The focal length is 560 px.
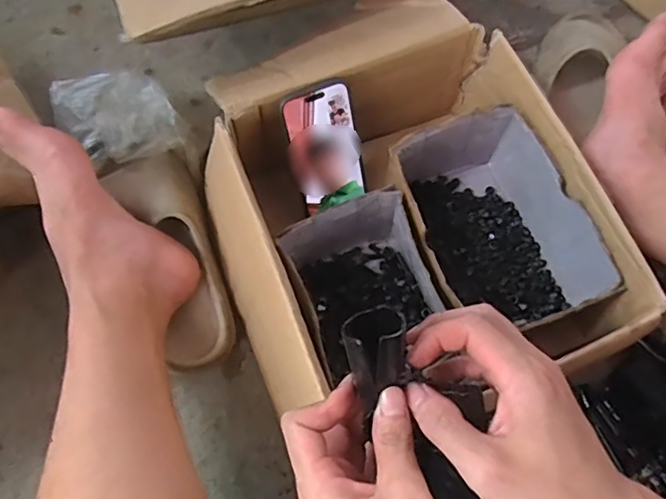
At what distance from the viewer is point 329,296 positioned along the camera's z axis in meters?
0.582

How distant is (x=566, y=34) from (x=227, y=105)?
43.2 centimetres

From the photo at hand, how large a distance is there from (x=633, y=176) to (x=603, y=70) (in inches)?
6.00

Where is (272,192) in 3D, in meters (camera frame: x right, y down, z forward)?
(-0.067, -0.063, 0.614)

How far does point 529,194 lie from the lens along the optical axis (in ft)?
1.934

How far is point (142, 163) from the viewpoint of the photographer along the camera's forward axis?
56.7 cm

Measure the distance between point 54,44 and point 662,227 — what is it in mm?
724

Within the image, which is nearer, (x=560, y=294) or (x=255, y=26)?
(x=560, y=294)

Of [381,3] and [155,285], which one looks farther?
[381,3]

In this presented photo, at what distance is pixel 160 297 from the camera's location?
0.491 meters

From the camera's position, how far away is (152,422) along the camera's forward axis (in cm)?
41.7

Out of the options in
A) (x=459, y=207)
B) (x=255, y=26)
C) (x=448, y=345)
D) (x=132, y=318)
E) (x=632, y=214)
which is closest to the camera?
(x=448, y=345)

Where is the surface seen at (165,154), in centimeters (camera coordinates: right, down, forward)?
(-17.6, -10.0, 58.5)

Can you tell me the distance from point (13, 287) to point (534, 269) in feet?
1.735

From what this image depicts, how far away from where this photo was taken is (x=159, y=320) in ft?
1.580

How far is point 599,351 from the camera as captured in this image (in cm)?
44.6

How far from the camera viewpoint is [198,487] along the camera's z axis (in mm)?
403

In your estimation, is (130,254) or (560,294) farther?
(560,294)

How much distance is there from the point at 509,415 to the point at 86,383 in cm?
30.4

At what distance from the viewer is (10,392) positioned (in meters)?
0.530

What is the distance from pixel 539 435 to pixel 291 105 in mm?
359

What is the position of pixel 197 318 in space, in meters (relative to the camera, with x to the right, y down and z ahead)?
(-0.131, 0.066, 0.539)

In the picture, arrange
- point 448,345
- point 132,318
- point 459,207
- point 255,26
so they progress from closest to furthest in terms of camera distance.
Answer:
point 448,345
point 132,318
point 459,207
point 255,26
